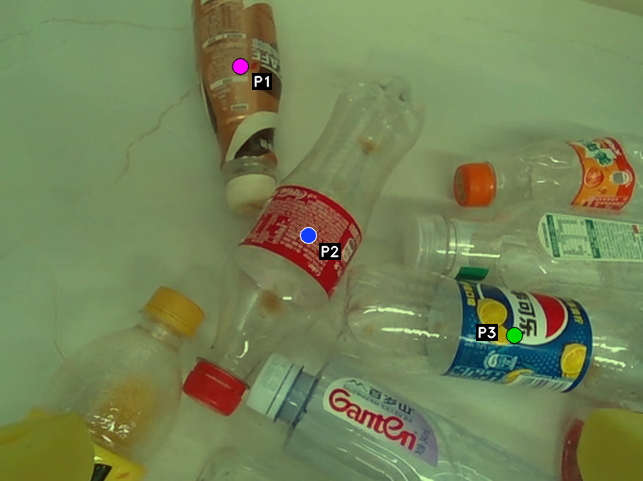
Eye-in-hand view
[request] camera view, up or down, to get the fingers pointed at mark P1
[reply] up
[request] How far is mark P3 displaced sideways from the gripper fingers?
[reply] right by 3.9 inches
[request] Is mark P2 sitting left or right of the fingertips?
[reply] left
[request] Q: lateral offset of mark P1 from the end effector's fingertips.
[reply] left by 2.3 inches
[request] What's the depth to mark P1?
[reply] around 12.5 inches
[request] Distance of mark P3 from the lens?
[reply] around 10.4 inches
